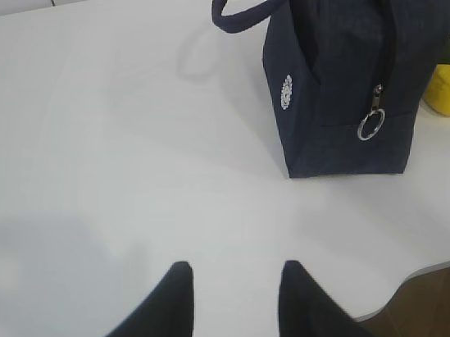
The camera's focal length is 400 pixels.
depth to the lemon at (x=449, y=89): 0.450 m.
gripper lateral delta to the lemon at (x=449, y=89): 0.240 m right.
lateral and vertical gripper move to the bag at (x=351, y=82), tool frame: 0.093 m right / 0.036 m up.
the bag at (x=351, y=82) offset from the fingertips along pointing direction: 0.227 m.
